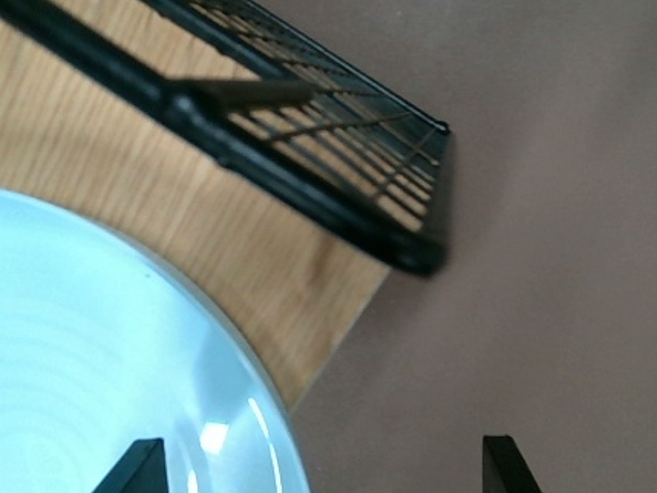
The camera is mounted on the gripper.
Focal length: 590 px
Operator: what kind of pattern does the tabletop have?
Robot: It has a light brown wood grain with fine streaks.
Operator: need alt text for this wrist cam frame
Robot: A shiny light blue plate and a black wire rack on a wood-grain surface, seen from a gripper camera.
Operator: Tell me the distance between the camera and the spot at pixel x=530, y=109. In millimeters, please. Leave out the unit.
Robot: 278
Operator: Camera-to-spot at pixel x=279, y=469 range? In millimeters, please. Leave out the unit.
Robot: 160
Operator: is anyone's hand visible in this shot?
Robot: No, none visible.
Operator: How much extra distance from the camera does the spot at pixel x=446, y=127 have compared with the plate near x=25, y=357? In millimeters, please. Leave out the unit.
Robot: 116
Operator: please estimate depth for the spot at pixel x=138, y=279
In millimeters, please. Leave out the unit.
Robot: 155
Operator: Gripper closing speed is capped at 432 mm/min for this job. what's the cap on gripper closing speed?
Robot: 432 mm/min
